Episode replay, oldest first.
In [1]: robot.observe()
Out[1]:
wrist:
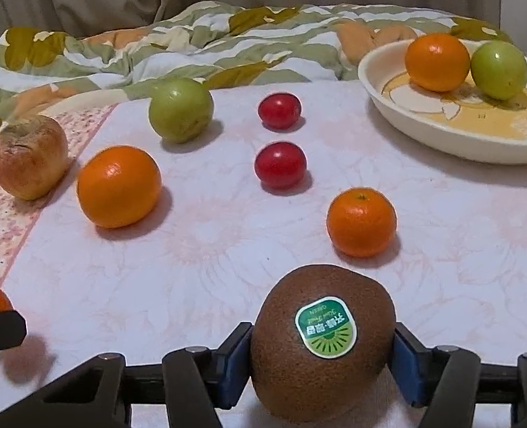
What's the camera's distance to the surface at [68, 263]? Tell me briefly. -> About 24.3 cm from the camera.
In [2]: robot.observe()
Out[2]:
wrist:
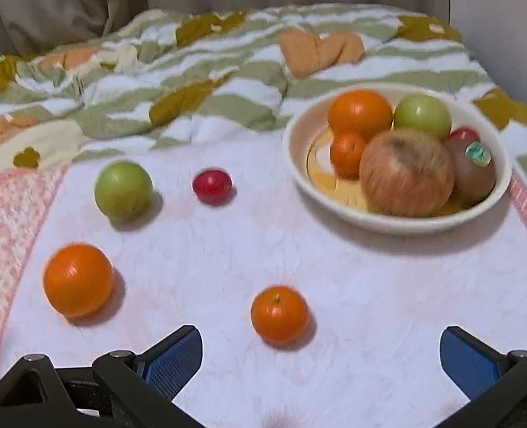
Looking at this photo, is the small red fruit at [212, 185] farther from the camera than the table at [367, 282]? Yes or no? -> Yes
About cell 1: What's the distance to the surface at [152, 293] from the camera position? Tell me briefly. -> 21.5 cm, roughly.
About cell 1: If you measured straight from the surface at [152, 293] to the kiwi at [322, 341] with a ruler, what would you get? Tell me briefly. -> Around 13.0 cm.
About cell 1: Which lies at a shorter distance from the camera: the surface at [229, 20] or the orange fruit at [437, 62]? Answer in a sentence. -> The closer one is the orange fruit at [437, 62].
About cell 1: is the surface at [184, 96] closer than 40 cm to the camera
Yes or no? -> Yes
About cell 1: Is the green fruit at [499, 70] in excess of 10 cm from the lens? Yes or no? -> Yes
